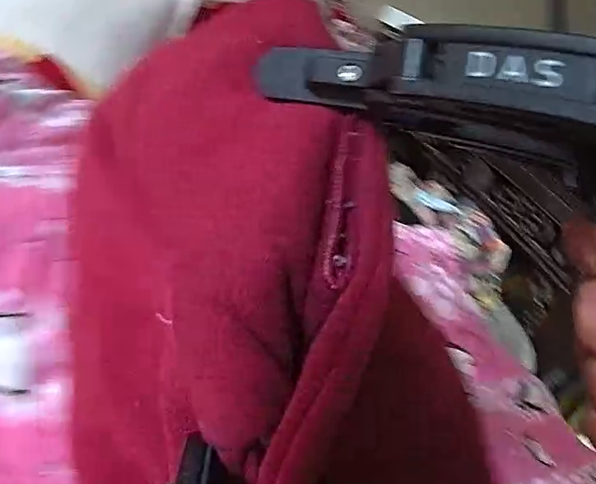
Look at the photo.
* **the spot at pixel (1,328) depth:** 20.1 cm
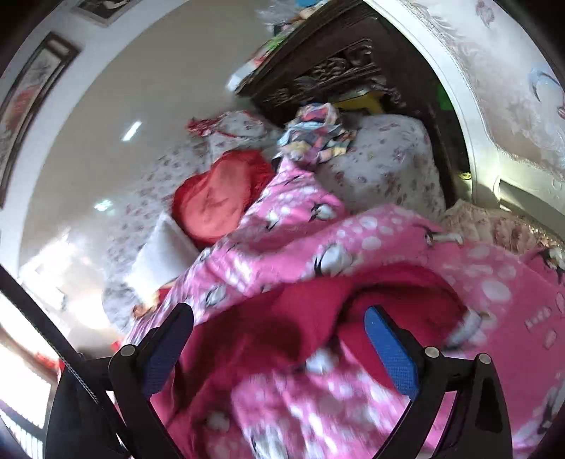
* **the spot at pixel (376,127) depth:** 43.4 cm
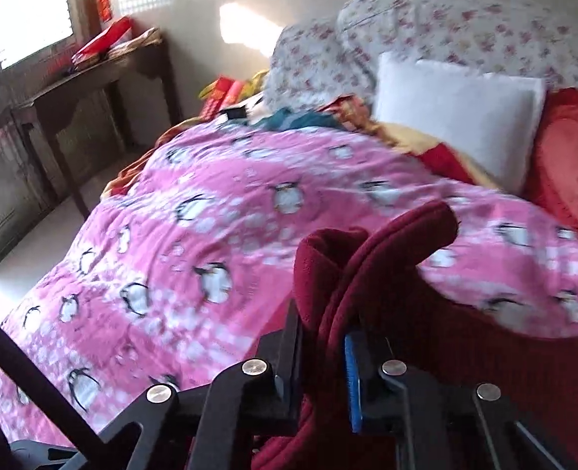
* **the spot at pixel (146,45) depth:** 136.1 cm
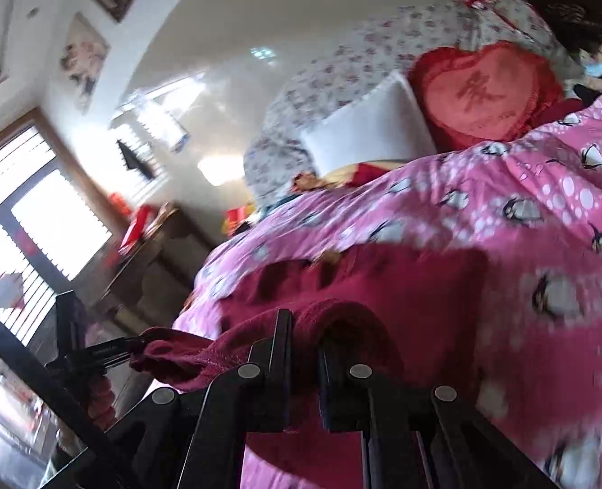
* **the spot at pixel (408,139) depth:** 65.9 cm
